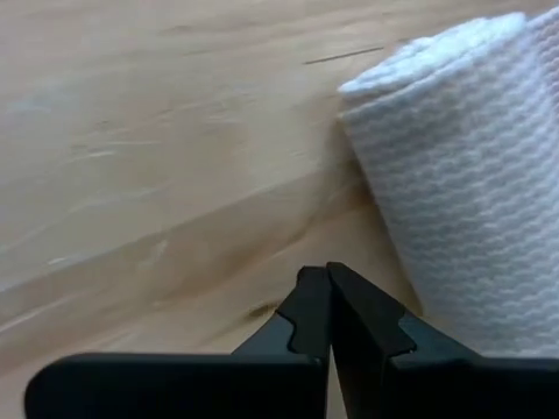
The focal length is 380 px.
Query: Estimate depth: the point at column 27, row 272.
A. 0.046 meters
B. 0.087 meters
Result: B
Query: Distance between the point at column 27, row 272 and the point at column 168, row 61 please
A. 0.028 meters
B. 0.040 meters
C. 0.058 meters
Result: C
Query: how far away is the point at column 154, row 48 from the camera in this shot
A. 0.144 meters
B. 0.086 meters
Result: B
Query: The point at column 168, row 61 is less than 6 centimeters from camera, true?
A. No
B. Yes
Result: A
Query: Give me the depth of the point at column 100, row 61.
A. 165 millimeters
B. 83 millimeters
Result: B
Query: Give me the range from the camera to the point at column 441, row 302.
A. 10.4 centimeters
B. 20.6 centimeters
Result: A
